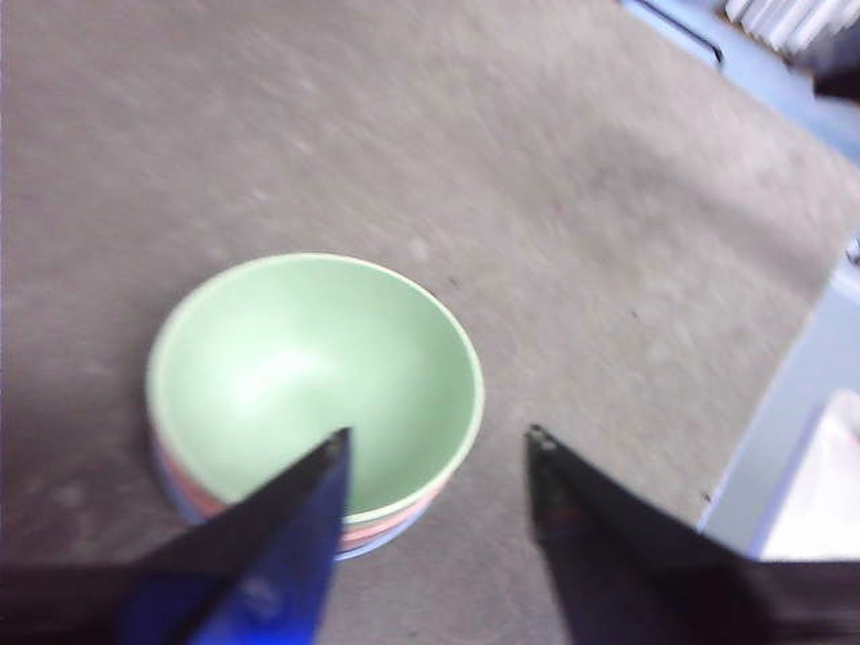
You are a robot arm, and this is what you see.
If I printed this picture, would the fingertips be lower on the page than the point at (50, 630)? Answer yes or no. no
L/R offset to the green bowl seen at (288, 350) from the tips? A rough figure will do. 9 cm left
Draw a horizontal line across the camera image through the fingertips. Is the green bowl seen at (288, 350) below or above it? above
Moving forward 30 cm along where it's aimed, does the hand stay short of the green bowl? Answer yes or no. no
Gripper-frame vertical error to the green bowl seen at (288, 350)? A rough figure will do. 7 cm down
